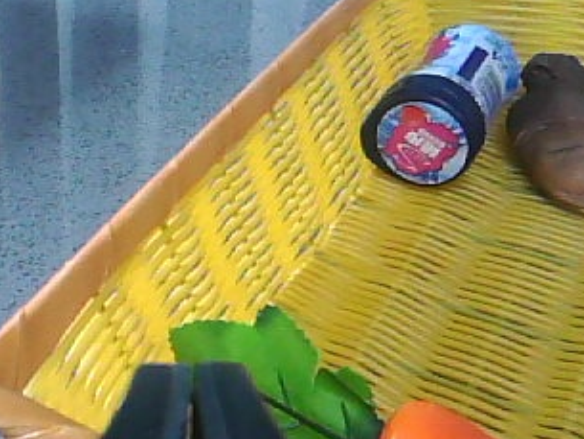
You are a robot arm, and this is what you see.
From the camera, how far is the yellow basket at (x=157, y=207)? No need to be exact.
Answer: 29 cm
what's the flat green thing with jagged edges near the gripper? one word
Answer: Leaf
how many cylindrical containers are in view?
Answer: There is one cylindrical container.
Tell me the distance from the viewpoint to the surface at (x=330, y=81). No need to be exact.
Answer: 40 cm
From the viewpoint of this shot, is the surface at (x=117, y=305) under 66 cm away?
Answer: yes
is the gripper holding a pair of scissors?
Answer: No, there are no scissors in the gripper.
